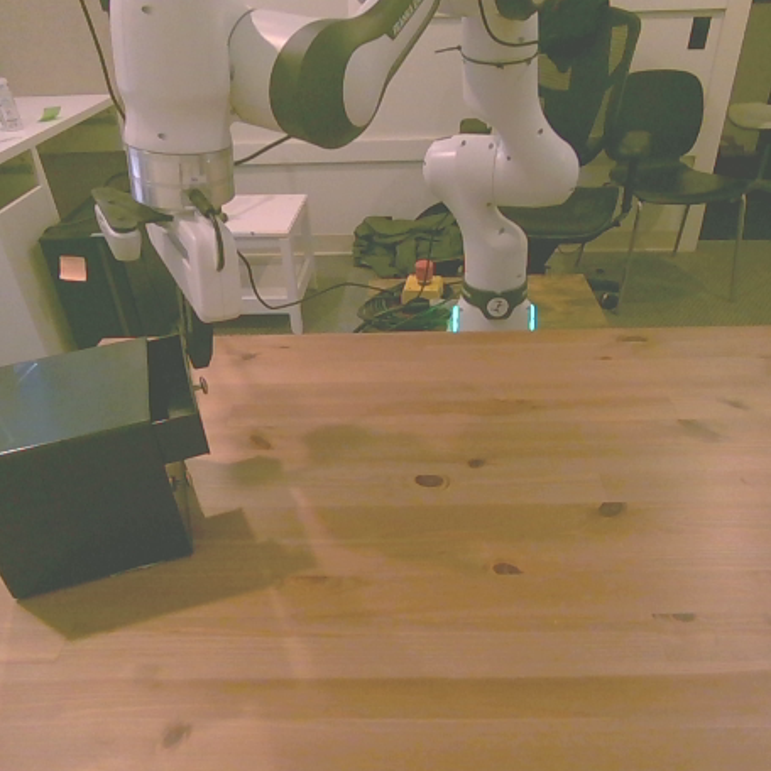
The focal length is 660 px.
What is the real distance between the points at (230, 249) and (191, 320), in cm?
12.5
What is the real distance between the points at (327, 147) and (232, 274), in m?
0.136
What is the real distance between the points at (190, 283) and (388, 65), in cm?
25.6
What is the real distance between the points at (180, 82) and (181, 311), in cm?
22.1
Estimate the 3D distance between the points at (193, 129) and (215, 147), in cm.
2.3
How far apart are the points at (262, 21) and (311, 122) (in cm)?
9.8
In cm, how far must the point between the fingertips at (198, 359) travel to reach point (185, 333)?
3.3
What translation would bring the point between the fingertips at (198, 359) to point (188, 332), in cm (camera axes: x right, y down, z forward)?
0.2, -2.5, -3.9
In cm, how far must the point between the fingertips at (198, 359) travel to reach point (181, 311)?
5.6
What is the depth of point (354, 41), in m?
0.519
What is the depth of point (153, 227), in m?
0.645
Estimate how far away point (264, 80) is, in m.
0.529
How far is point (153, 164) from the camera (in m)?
0.524
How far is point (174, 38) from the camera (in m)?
0.478
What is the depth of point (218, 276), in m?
0.530
